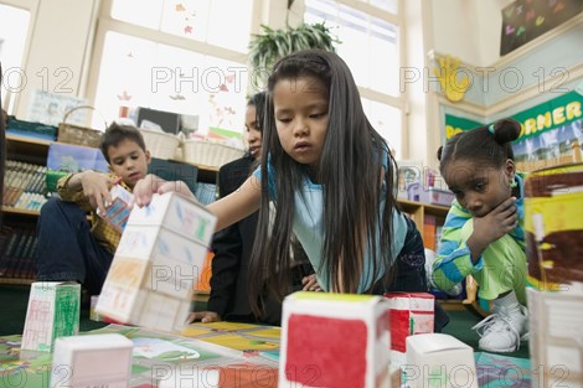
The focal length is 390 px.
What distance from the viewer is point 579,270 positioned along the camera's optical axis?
16.5 inches

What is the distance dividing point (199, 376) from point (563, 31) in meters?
3.38

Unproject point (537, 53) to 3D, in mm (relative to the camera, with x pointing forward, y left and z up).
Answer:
(3030, -1811, 1029)

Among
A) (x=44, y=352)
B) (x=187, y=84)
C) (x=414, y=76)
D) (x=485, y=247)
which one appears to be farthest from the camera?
(x=414, y=76)

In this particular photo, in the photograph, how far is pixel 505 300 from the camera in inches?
47.7

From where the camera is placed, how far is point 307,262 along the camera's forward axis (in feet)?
4.18

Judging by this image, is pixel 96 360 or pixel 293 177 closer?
pixel 96 360

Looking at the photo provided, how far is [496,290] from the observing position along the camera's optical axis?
46.3 inches

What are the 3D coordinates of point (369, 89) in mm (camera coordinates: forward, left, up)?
(3306, -634, 856)

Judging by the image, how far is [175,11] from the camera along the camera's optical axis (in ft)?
8.69

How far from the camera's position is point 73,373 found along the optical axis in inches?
17.8

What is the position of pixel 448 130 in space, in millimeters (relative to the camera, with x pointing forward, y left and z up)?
(3269, -1269, 509)

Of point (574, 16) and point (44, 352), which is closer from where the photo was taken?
point (44, 352)

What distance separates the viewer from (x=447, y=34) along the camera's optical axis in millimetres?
3539

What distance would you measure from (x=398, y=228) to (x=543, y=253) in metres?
0.58

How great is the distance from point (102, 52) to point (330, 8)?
1.83 meters

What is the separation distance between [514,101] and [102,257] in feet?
10.7

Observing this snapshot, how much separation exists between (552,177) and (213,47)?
8.53ft

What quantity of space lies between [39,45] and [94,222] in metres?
1.34

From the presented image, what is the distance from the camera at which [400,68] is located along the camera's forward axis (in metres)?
3.54

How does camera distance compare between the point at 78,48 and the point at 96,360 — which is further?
the point at 78,48

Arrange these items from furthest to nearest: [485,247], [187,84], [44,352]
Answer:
[187,84] > [485,247] > [44,352]

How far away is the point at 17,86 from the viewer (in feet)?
6.53
